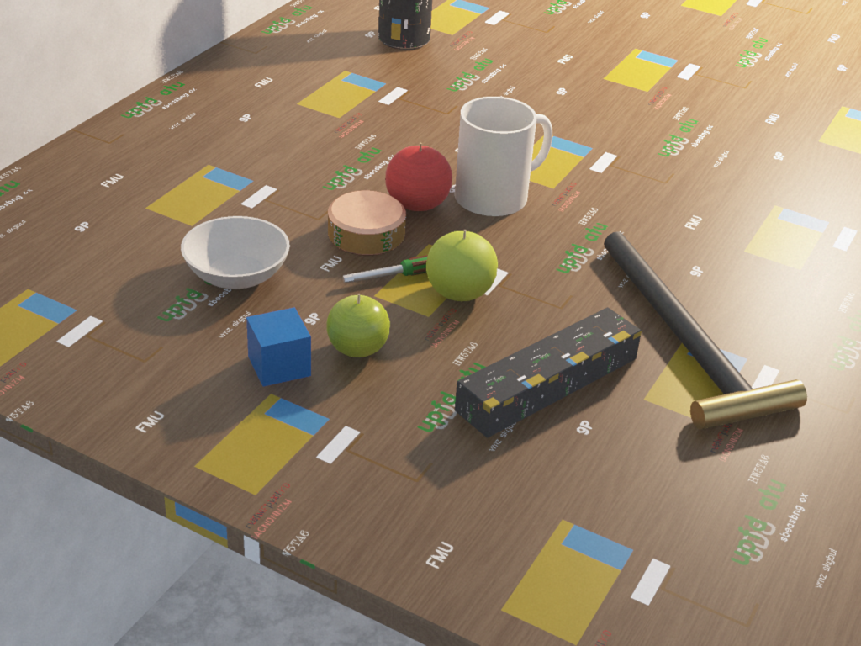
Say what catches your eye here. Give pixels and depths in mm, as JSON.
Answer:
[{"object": "bowl", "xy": [235, 251], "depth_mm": 1370}, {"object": "box", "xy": [546, 371], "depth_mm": 1189}]

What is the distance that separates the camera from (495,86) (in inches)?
67.73

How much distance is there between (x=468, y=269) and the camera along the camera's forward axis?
128.6 centimetres

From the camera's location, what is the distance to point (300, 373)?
3.988ft

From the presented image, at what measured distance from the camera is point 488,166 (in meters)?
1.426

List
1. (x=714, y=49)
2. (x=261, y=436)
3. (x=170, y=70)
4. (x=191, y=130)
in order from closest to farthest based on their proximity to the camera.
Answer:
1. (x=261, y=436)
2. (x=191, y=130)
3. (x=170, y=70)
4. (x=714, y=49)

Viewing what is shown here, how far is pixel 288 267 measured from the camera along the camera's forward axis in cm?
136.2

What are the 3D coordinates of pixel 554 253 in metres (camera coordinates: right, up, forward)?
(0.136, 0.076, 1.410)

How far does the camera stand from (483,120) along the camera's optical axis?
4.852 feet

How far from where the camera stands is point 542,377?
1.181 m

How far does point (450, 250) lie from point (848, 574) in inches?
19.24

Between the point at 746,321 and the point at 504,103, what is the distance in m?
0.375

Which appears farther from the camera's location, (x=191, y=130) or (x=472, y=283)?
(x=191, y=130)

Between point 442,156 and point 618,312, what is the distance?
0.903ft

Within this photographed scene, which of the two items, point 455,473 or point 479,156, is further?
point 479,156

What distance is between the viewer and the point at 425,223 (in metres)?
1.445

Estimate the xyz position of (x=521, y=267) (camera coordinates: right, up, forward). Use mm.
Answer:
(98, 59, 1385)

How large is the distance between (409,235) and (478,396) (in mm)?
320
